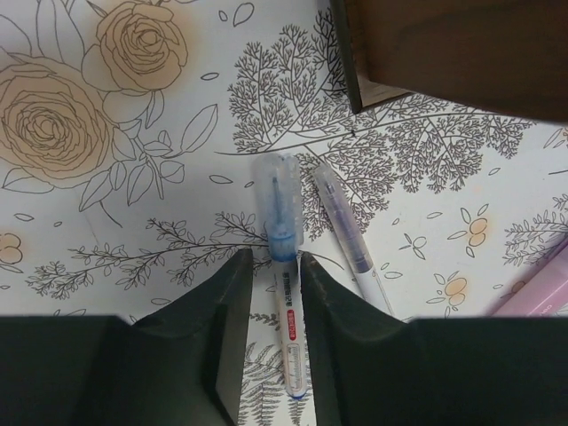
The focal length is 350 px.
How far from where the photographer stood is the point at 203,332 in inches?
2.58

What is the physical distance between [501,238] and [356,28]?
13.5 cm

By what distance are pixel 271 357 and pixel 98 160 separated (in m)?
0.13

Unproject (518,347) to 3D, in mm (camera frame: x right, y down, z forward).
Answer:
(22, 12, 31)

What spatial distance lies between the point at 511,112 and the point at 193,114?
0.10 m

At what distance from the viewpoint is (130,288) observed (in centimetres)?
14.7

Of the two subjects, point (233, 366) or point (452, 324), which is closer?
point (452, 324)

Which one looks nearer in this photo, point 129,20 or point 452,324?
point 452,324

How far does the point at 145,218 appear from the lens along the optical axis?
135mm

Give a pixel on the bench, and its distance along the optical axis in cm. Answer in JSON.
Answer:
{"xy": [133, 222], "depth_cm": 13.4}

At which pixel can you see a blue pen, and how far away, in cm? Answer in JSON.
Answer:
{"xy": [282, 292], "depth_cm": 15.5}

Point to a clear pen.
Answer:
[347, 231]

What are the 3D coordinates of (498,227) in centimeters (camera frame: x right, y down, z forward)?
(11.1, 0.6, 17.3)

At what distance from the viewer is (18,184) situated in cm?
12.0

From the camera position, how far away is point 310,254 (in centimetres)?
14.1

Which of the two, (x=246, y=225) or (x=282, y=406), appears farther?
(x=282, y=406)

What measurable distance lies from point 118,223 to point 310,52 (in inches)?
3.72

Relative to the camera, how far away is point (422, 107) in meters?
0.14

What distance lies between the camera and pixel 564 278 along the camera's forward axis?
177mm

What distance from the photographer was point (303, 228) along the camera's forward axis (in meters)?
0.15
